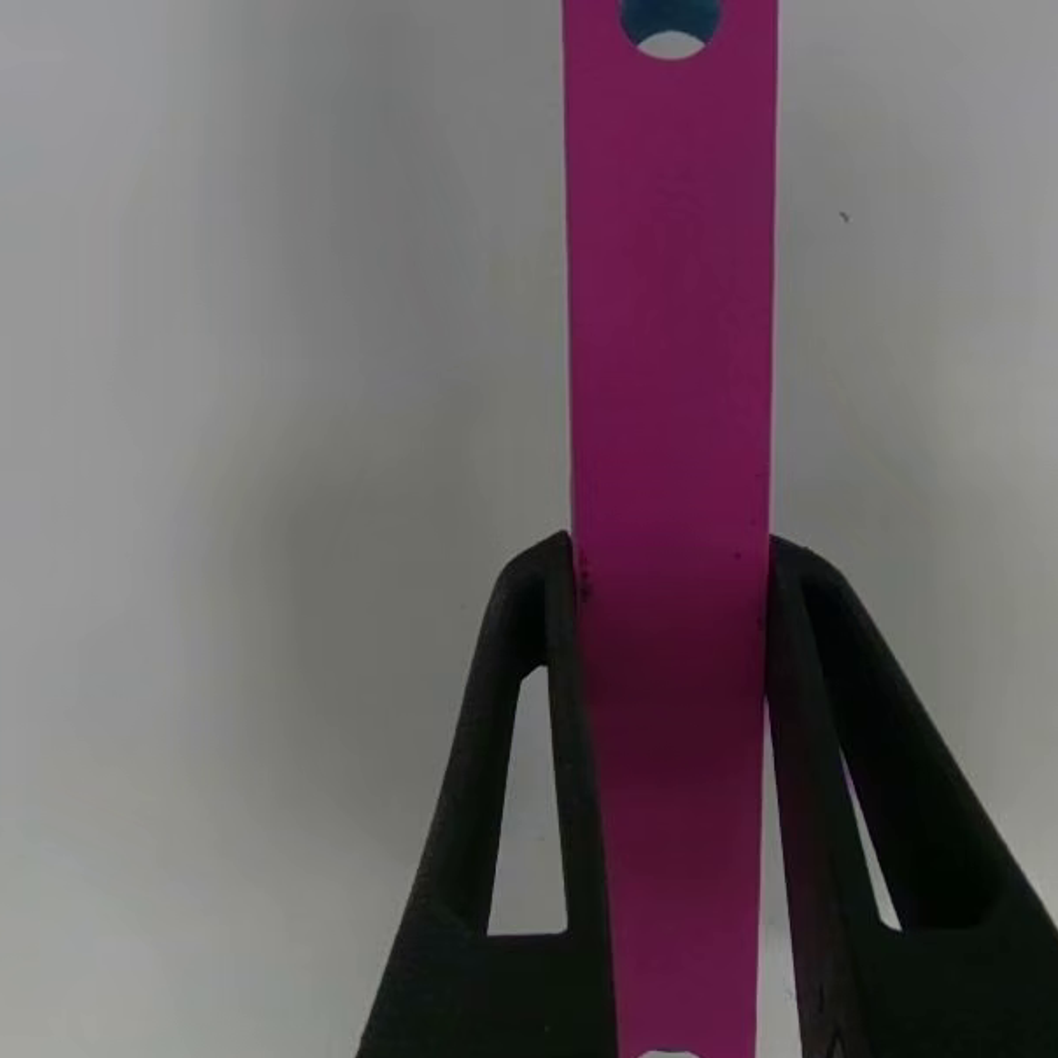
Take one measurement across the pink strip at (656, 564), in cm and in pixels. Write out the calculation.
Real size ≈ 2.0 cm
Endpoints: (575, 564), (769, 564)
Apparent size = 769 - 575 = 194 px
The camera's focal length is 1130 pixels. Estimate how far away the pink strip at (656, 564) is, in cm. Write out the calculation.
Depth = focal length × real size / apparent size = 1130 × 2.0 / 194 = 11.6 cm
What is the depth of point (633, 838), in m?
0.12
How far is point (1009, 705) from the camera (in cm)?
16.5
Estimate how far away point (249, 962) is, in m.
0.17
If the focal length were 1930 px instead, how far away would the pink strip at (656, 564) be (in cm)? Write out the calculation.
Depth = focal length × real size / apparent size = 1930 × 2.0 / 194 = 19.9 cm
